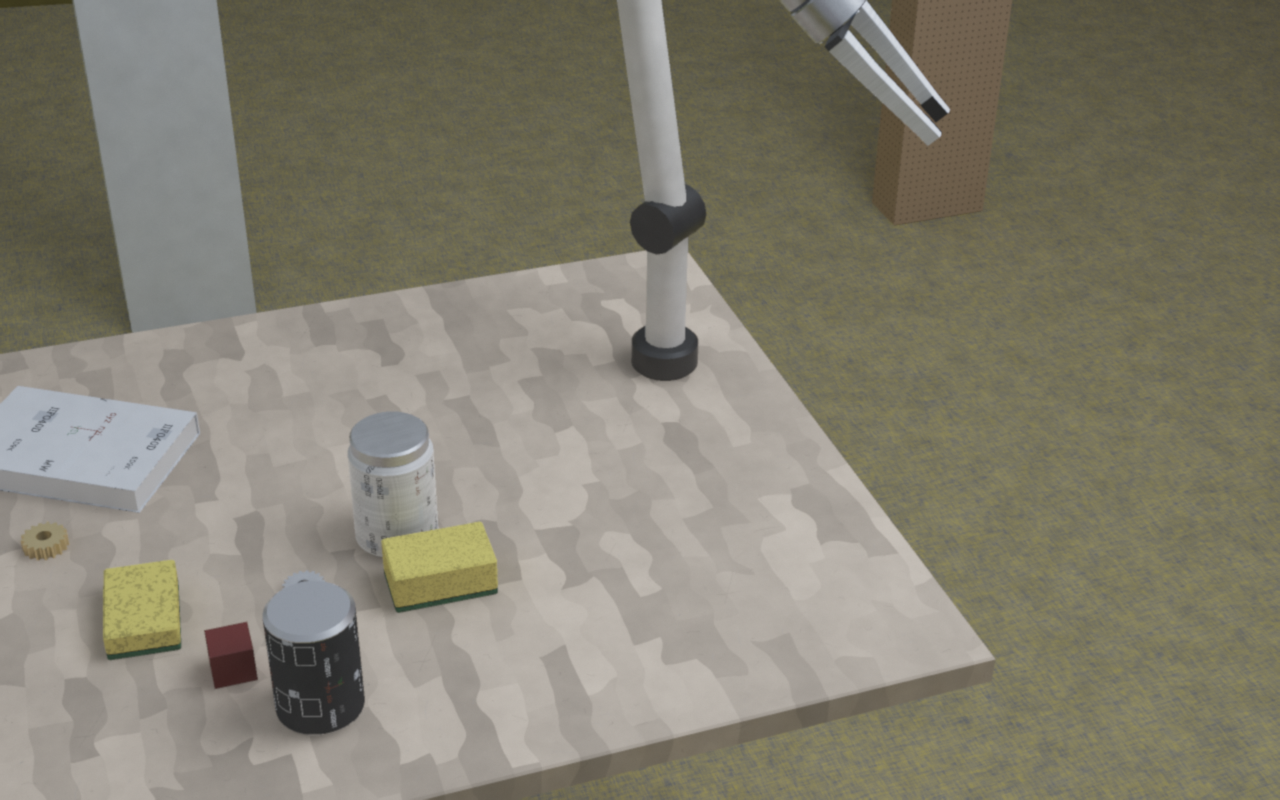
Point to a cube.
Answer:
(231, 655)

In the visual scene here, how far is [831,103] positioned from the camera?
4.211m

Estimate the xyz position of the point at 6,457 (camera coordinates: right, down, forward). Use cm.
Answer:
(-61.8, 5.6, 169.9)

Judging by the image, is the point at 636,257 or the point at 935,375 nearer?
the point at 636,257

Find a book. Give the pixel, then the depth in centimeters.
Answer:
(89, 447), 171.5 centimeters

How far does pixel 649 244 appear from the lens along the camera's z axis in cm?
179.2

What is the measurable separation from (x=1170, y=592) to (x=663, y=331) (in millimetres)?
1240

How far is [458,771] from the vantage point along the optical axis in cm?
140.1

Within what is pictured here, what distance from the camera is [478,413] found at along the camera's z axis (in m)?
1.820

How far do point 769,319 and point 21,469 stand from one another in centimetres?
191.1

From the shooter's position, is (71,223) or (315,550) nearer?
(315,550)

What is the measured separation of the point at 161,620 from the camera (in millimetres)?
1506

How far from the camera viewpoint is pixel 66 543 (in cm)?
162.9

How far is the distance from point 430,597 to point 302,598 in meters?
0.175

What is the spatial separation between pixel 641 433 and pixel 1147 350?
5.895 ft

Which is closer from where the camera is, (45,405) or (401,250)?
(45,405)

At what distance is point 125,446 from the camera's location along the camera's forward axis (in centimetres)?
171.7

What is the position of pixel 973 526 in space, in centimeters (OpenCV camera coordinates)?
(54.6, 20.7, 285.3)

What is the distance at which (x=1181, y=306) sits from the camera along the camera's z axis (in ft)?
11.296
